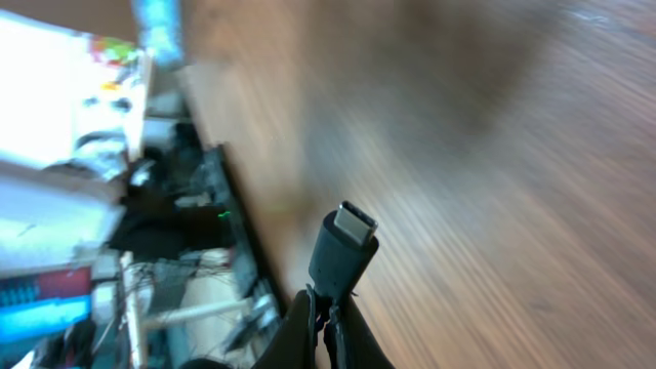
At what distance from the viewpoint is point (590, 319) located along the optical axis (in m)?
0.152

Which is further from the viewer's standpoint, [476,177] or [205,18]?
[205,18]

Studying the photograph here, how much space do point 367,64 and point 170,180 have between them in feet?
7.652

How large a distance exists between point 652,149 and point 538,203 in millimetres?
48

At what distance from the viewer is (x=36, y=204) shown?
0.307 meters

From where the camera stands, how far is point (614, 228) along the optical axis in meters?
0.145

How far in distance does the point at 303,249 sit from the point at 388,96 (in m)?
0.179

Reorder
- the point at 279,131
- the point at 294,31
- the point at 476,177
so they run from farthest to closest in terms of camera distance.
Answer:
the point at 279,131 > the point at 294,31 > the point at 476,177

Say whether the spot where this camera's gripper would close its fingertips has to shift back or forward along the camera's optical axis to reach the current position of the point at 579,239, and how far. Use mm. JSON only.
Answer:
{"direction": "forward", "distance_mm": 60}

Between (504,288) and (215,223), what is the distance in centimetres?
34.2

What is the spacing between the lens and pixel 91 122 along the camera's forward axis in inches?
87.93

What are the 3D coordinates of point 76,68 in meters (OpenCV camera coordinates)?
(-1.515, -0.705, 2.006)

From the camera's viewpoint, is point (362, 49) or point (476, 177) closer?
point (476, 177)

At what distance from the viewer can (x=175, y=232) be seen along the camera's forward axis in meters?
0.389

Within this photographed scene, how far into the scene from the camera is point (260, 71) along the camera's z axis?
0.422 metres

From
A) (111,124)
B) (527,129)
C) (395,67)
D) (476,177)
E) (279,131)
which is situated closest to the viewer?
(527,129)

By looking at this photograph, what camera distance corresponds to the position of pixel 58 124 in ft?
7.084

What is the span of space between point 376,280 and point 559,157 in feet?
0.504

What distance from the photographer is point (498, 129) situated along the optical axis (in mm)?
185

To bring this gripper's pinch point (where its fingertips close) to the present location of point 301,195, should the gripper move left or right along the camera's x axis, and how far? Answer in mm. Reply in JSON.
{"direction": "left", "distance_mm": 24}

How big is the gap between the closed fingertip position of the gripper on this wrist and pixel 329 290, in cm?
1.3

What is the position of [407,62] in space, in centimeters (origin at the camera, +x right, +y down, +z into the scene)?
(5.9, -8.7, 23.6)

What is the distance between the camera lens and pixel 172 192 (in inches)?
93.11

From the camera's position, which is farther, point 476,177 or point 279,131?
point 279,131

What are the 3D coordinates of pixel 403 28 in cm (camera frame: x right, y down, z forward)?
(5.6, -11.2, 23.8)

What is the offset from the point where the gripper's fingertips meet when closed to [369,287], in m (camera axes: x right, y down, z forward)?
(0.036, 0.049, 0.174)

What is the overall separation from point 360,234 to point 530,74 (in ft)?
0.502
